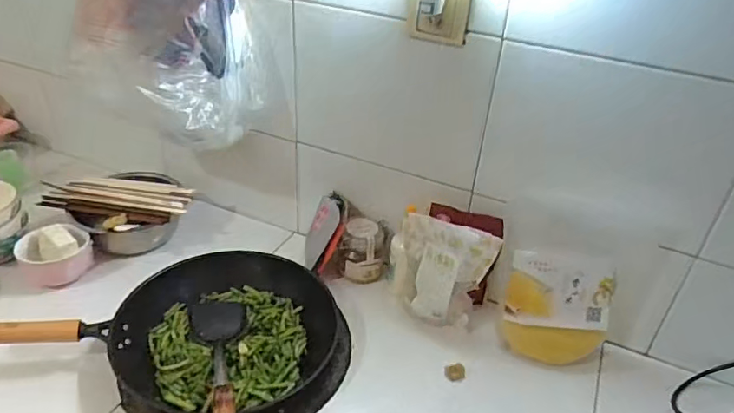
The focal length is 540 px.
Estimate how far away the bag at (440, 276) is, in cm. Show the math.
Opposite edges: (392, 242), (486, 276)
Physical size ~ 16.2 cm
Apparent size = sqrt((486 - 392)**2 + (276 - 242)**2) = 100 px
Depth = focal length * physical size / apparent size = 540 * 16.2 / 100 = 87.5 cm
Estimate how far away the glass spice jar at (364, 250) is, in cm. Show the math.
Opposite edges: (364, 217), (363, 283)
Physical size ~ 11.9 cm
Apparent size = sqrt((364 - 363)**2 + (283 - 217)**2) = 66 px
Depth = focal length * physical size / apparent size = 540 * 11.9 / 66 = 97.4 cm
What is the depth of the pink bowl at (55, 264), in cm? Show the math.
Opposite edges: (13, 254), (93, 254)
Physical size ~ 14.0 cm
Apparent size = 93 - 13 = 80 px
Depth = focal length * physical size / apparent size = 540 * 14.0 / 80 = 94.5 cm
